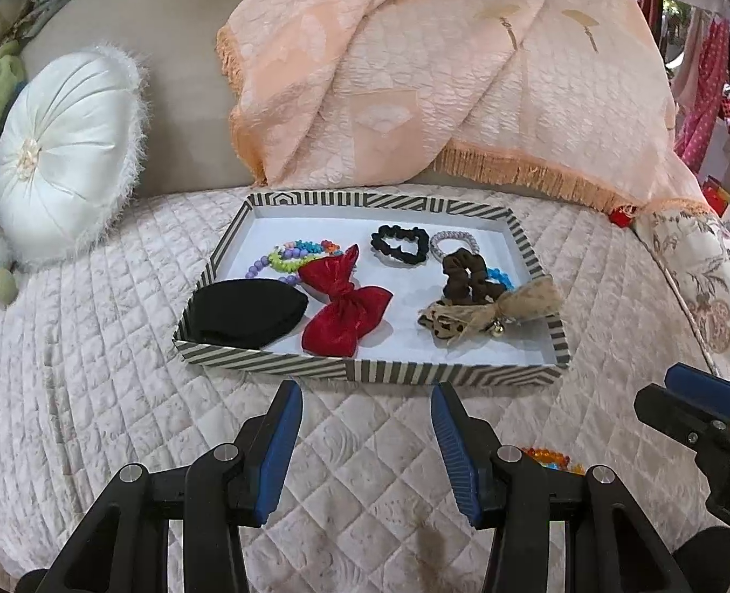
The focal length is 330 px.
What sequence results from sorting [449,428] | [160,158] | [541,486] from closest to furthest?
[541,486] < [449,428] < [160,158]

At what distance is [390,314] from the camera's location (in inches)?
11.96

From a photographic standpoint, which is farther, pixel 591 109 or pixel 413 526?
pixel 591 109

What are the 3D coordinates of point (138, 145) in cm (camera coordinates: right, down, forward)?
(-32.8, -22.5, 36.6)

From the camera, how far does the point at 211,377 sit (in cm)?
25.6

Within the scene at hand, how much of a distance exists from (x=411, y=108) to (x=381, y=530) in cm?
45.8

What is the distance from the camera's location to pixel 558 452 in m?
0.209

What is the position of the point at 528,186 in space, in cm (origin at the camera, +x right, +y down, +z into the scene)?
(25.7, -17.6, 46.2)

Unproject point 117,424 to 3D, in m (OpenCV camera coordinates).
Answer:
(-0.215, 0.108, 0.214)

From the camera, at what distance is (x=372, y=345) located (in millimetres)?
281

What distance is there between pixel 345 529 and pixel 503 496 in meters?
0.160

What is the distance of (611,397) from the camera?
239 millimetres

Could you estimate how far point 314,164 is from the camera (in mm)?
458

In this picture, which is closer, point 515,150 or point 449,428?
point 449,428

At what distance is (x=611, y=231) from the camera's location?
1.468 feet

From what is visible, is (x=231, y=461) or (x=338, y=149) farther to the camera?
(x=338, y=149)

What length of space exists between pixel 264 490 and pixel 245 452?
13 mm

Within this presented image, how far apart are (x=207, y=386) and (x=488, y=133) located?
45.2 centimetres

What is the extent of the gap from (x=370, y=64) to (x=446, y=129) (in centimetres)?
13.8

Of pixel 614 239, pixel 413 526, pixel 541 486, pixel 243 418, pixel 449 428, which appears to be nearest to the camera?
pixel 541 486

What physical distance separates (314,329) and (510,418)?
17.6cm

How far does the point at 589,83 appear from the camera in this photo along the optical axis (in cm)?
34.6

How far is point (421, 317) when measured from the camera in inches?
11.57
